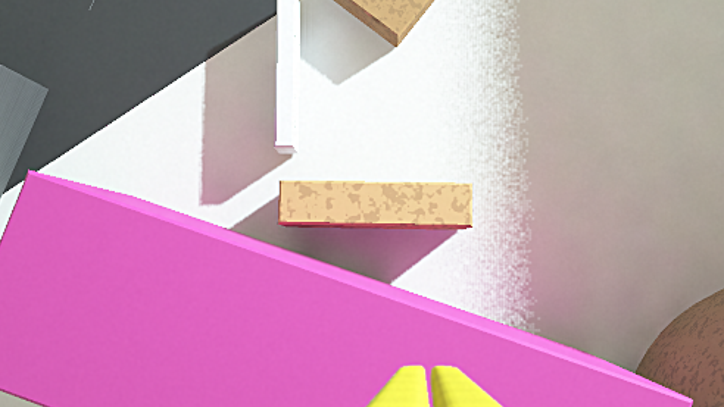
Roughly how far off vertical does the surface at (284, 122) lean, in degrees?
89

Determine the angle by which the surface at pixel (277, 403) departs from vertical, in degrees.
90

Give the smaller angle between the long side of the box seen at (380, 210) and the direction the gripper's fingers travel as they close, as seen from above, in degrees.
0

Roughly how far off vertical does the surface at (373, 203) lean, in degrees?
90

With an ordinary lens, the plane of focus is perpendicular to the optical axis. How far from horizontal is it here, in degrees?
4

